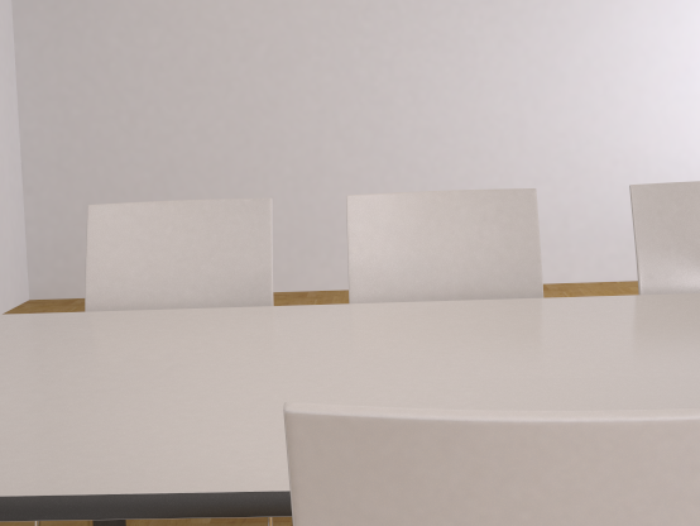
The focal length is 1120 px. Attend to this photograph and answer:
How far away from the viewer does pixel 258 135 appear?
7167 mm

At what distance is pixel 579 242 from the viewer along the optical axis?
7197mm

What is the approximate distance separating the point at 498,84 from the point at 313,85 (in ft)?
3.84

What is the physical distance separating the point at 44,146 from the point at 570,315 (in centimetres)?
564

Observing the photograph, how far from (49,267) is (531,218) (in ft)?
16.9

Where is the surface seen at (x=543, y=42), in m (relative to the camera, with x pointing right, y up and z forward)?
(1.22, 1.39, 7.03)

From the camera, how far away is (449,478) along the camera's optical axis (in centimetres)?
78

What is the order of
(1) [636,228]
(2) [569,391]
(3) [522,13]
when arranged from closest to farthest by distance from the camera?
(2) [569,391] < (1) [636,228] < (3) [522,13]

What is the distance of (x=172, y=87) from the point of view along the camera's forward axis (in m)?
7.14

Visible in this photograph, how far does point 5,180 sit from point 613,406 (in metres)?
6.00

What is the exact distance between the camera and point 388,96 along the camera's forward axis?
711 cm

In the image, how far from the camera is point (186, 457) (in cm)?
137

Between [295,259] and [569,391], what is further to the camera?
[295,259]

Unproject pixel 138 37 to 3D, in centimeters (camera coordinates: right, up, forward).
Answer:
(-136, 145, 711)

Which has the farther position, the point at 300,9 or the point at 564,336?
the point at 300,9

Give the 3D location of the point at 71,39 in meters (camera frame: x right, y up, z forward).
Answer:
(-1.80, 1.44, 7.12)

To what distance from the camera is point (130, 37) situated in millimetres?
7111

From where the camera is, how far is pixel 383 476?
79 cm

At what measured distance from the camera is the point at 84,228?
7283mm

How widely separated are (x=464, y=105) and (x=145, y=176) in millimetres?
2104

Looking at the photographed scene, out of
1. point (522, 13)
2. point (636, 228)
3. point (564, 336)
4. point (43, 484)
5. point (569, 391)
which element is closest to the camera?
point (43, 484)

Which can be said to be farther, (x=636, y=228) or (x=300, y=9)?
(x=300, y=9)

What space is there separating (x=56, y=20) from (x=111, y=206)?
4.68m
